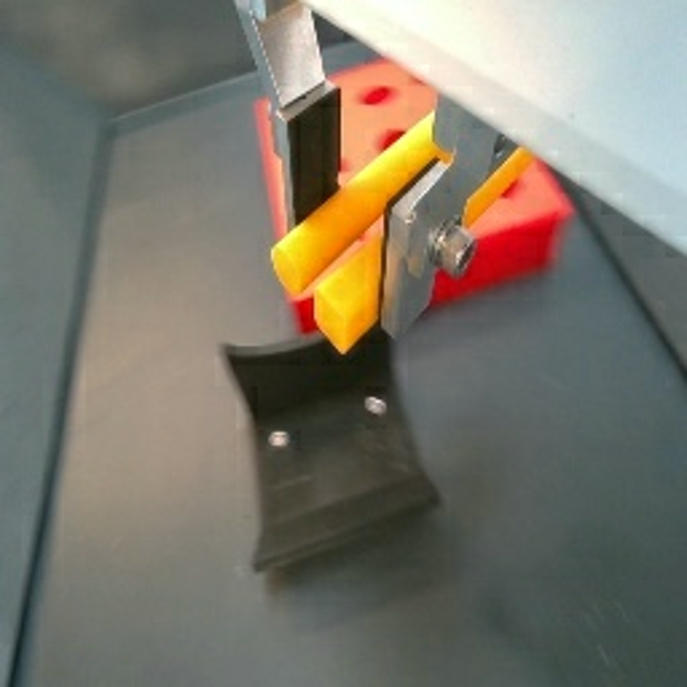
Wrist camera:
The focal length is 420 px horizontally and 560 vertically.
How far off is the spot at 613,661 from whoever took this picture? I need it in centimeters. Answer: I'd estimate 24.1 cm.
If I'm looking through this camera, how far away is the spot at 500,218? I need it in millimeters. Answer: Roughly 338 mm.
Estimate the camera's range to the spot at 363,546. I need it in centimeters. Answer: About 28.7 cm.
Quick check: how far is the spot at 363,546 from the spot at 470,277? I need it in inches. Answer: I get 7.5 in.
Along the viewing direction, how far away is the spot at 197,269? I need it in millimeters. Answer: Somewhere near 427 mm.
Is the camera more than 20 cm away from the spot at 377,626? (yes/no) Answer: Yes.
